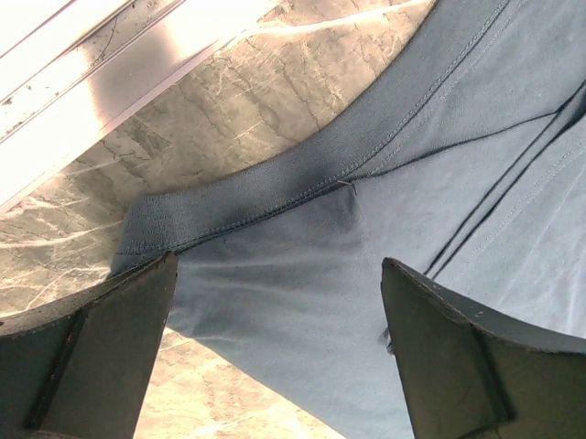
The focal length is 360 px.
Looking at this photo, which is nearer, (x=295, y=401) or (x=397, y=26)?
(x=397, y=26)

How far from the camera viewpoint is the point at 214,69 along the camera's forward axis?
0.128 meters

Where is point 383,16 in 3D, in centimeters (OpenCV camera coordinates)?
(3.5, -7.9, 13.6)

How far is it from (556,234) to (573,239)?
2.3 cm

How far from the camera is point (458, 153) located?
183 mm

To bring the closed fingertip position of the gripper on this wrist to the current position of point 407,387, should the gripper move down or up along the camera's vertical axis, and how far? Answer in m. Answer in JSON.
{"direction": "down", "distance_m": 0.036}

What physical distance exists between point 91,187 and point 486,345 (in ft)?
0.448

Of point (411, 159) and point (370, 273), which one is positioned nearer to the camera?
point (411, 159)

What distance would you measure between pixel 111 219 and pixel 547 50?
211 millimetres

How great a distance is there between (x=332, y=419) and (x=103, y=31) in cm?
30.0

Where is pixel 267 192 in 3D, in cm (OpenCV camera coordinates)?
(-1.1, -1.3, 15.9)

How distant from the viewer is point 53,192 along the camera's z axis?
0.132 m

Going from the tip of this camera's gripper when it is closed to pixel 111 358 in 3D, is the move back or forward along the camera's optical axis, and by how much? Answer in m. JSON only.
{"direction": "back", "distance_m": 0.052}

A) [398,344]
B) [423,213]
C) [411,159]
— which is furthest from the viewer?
[423,213]

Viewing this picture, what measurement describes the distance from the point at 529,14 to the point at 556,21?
17 millimetres

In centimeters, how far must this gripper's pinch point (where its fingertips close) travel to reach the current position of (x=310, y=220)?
3.4

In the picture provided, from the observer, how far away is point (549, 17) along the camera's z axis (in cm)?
15.9

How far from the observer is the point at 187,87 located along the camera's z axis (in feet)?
0.419

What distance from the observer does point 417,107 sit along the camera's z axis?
0.161m

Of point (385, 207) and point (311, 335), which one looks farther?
point (311, 335)

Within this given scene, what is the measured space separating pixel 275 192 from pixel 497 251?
16.8cm

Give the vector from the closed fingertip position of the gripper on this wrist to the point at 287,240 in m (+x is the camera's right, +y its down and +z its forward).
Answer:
(0.004, -0.008, 0.025)

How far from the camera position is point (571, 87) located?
18.4 centimetres

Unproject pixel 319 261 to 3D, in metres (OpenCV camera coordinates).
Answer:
(0.015, 0.021, 0.190)

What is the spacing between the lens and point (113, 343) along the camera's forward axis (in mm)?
99

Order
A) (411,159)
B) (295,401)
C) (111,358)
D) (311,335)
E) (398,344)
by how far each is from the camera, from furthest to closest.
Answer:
(295,401)
(311,335)
(411,159)
(398,344)
(111,358)

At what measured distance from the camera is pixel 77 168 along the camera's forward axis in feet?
0.426
